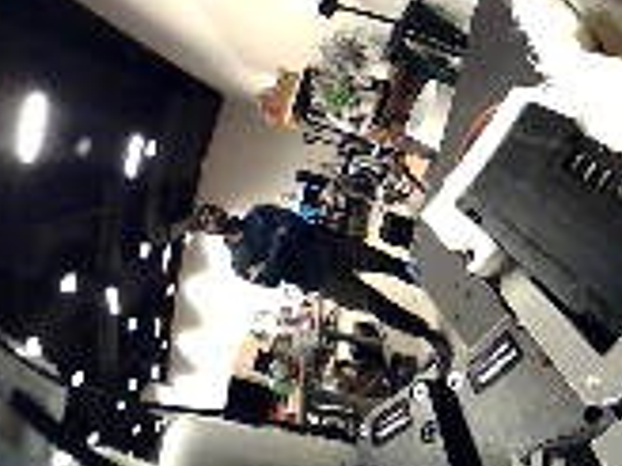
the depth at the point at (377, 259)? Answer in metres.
1.93 meters.

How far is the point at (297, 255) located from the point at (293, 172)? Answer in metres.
4.19 meters.

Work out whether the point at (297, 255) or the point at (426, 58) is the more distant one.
The point at (297, 255).

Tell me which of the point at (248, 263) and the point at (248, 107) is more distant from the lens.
The point at (248, 107).

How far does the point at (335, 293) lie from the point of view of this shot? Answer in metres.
1.78 meters.

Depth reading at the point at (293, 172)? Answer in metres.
5.75 meters.

